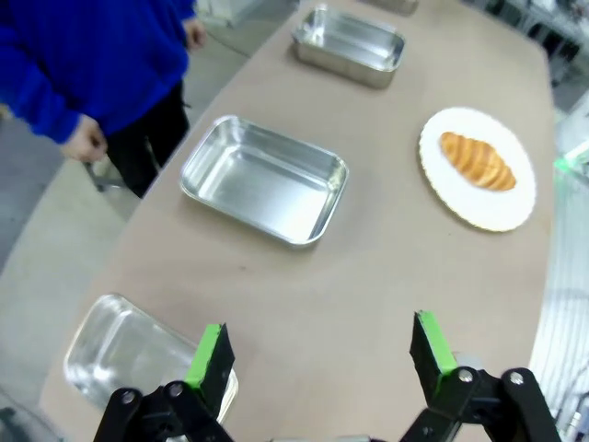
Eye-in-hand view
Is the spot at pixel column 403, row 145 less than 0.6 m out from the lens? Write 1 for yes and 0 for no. 1
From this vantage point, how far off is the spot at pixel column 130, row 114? 0.620 m
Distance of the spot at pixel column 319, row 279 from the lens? 0.401 m
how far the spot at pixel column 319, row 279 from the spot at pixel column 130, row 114 0.529 m
